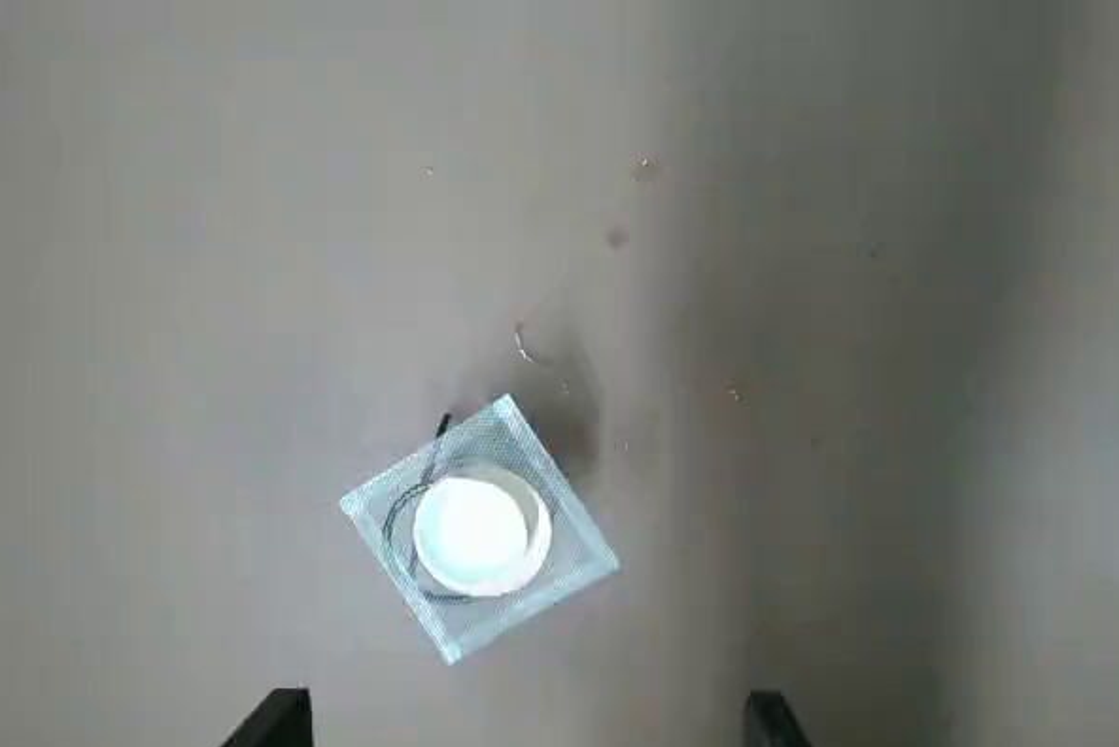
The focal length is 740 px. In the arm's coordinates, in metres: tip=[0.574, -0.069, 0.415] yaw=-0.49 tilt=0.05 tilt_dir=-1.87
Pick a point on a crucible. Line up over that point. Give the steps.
Crucible: pixel (477, 528)
Where the gripper would land: (565, 435)
Gap right in the image ~ -0.050 m
Gap up in the image ~ -0.034 m
Image right, in the arm's axes = (cos(yaw), sin(yaw)) = (cos(-0.49), sin(-0.49)) = (0.882, -0.471)
Image up, in the arm's axes = (-sin(yaw), cos(yaw)) = (0.471, 0.882)
Move = gap right * image right + gap up * image up = -0.050 * (0.882, -0.471) + (-0.034) * (0.471, 0.882) = (-0.060, -0.006) m
New position = tip + move = (0.574, -0.069) + (-0.060, -0.006) = (0.514, -0.075) m
Length of the move = sqrt((-0.060)**2 + (-0.006)**2) = 0.060 m
Lined up before the move (within 0.02 m)? 0.060 >= 0.02, so no
